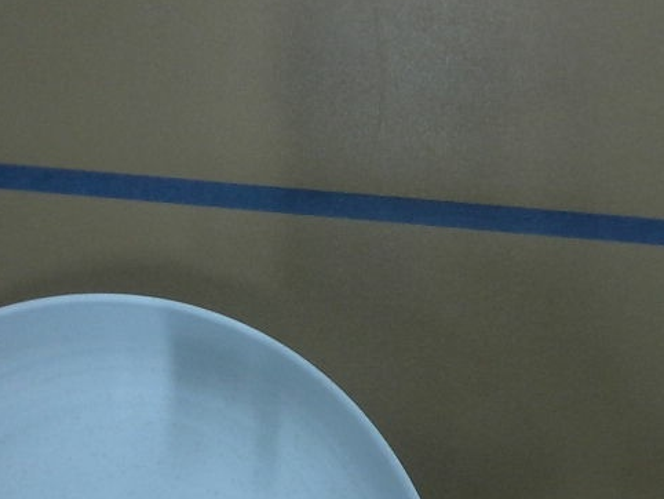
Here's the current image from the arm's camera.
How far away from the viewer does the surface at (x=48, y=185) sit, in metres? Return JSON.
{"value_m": 0.25}
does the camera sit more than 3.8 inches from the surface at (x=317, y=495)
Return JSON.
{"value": true}
